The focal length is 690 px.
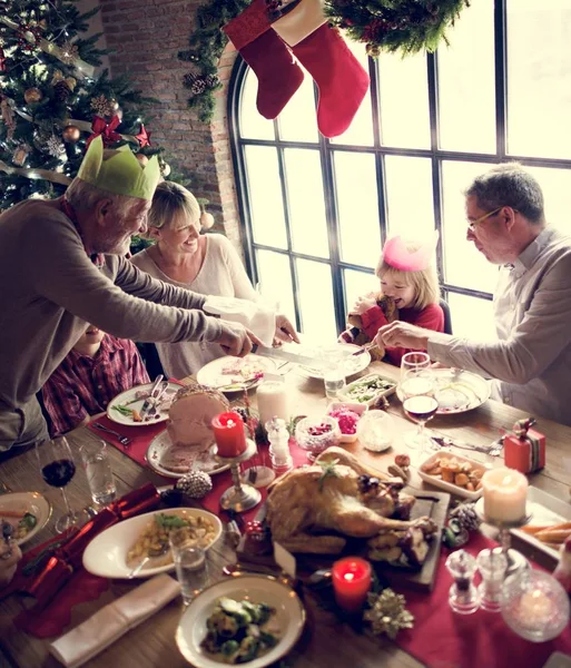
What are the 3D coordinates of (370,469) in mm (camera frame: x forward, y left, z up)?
(1732, -213, -340)

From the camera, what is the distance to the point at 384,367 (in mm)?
2510

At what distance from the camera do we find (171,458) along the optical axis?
6.81ft

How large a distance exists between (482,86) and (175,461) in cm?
225

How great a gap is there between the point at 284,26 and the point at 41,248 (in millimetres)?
1482

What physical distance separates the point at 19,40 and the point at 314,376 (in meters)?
2.35

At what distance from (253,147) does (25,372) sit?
99.9 inches

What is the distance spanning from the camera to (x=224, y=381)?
2559 mm

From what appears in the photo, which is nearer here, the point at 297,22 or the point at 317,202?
the point at 297,22

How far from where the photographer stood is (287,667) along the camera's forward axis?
1326mm

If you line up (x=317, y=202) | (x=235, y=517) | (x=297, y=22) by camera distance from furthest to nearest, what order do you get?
(x=317, y=202) > (x=297, y=22) > (x=235, y=517)

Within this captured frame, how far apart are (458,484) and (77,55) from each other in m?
3.02

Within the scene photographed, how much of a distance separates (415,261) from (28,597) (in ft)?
5.94

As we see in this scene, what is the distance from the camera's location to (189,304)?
273cm

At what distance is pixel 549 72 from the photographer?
115 inches

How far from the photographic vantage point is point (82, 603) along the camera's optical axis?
1578mm

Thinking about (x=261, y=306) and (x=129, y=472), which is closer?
(x=129, y=472)

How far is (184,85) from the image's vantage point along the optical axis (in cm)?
414

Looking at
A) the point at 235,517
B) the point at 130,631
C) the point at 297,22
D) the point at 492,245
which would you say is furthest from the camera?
the point at 297,22

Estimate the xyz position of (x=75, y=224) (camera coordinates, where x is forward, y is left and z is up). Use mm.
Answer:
(2268, 693, 361)

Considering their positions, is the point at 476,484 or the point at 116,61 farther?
the point at 116,61

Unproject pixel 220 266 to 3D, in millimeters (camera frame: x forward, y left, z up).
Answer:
(3230, 303, 316)

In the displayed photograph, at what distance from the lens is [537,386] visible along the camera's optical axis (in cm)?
232
